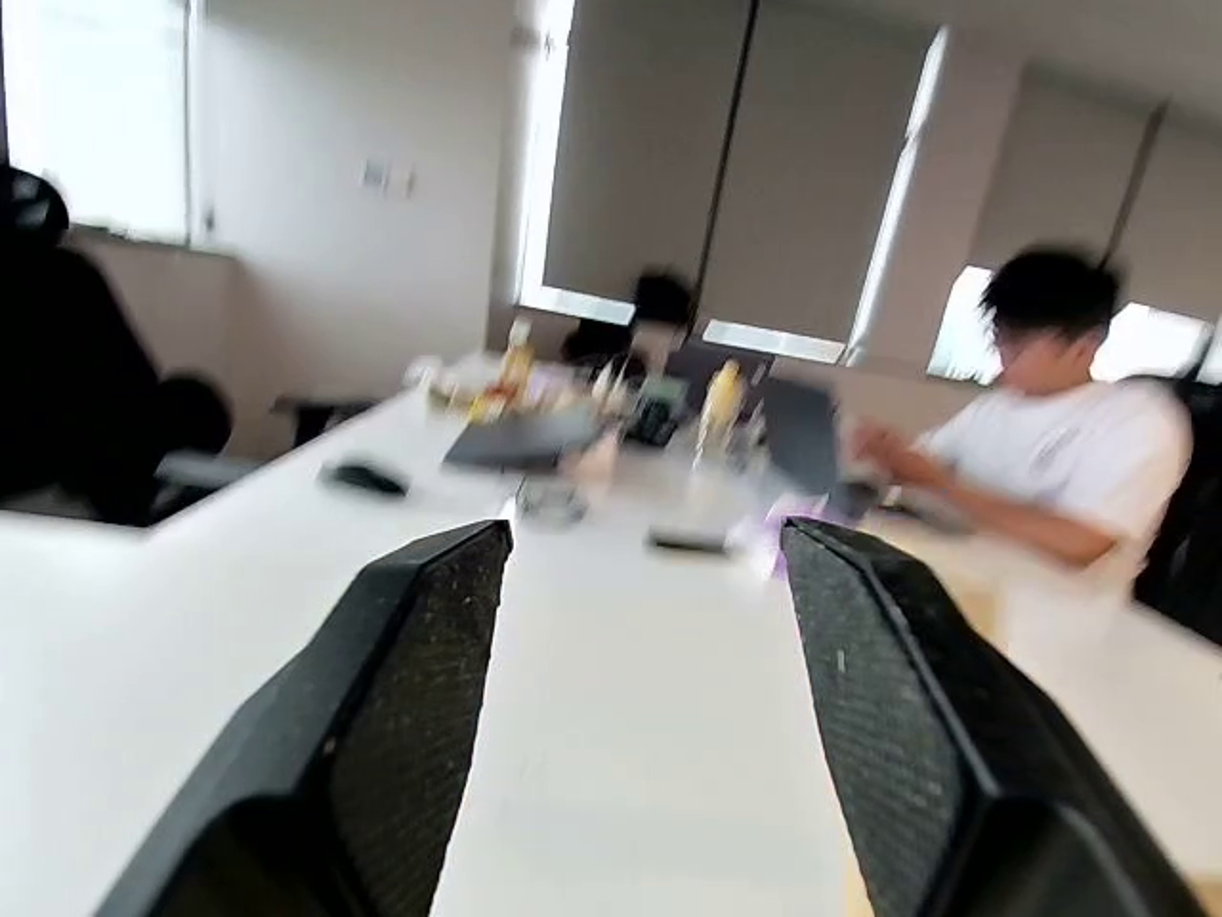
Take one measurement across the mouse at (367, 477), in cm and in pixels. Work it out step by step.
Actual span ~ 9.2 cm
Edges: (330, 468), (408, 487)
Span in pixels = sqrt((408 - 330)**2 + (487 - 468)**2) = 80 px
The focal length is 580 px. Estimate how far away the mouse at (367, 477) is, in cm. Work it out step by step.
Distance from the camera = focal length * actual span / span in pixels = 580 * 9.2 / 80 = 66.7 cm
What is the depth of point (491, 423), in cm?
107.1
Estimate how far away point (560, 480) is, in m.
0.89
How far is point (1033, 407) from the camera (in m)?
1.11
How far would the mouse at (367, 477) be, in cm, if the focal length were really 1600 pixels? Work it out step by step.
Distance from the camera = focal length * actual span / span in pixels = 1600 * 9.2 / 80 = 184.0 cm
